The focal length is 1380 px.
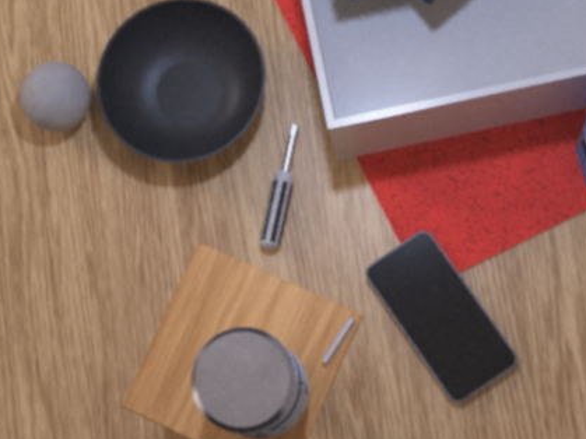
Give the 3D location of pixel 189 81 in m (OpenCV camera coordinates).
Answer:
(-0.100, -0.133, 1.331)

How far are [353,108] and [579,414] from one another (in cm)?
35.0

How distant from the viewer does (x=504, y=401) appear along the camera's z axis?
124.7cm

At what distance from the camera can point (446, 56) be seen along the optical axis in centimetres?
131.0

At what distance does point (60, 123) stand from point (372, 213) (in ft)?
1.002

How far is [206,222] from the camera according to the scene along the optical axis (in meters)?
1.307

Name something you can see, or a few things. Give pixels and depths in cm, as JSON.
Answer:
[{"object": "bowl", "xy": [181, 80], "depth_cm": 133.2}, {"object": "can", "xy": [249, 383], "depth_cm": 95.4}, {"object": "screwdriver", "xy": [279, 197], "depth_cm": 128.5}]

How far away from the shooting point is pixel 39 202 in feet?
4.355

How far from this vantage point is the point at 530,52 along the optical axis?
1.303m

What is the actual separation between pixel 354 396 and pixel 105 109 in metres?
0.353

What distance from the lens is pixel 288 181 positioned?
1289mm

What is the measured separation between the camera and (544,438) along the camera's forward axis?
1237mm

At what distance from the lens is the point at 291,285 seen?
1075 millimetres

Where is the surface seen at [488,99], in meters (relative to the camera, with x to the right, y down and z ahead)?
(0.169, -0.103, 1.196)
